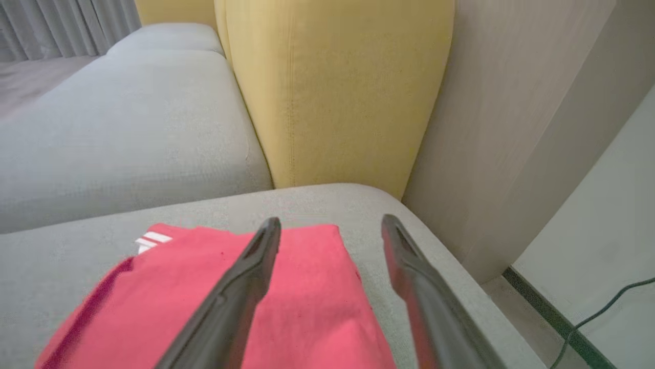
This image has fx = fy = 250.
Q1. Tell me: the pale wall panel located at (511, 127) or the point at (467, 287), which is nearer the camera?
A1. point at (467, 287)

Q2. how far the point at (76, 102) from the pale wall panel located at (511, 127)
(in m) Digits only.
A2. 0.926

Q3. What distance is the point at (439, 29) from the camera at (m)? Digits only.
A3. 0.370

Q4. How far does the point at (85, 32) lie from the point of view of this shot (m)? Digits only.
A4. 2.381

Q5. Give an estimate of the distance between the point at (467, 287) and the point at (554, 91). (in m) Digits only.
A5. 0.284

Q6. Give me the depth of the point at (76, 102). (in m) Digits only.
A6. 0.584

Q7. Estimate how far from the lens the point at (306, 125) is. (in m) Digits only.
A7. 0.408

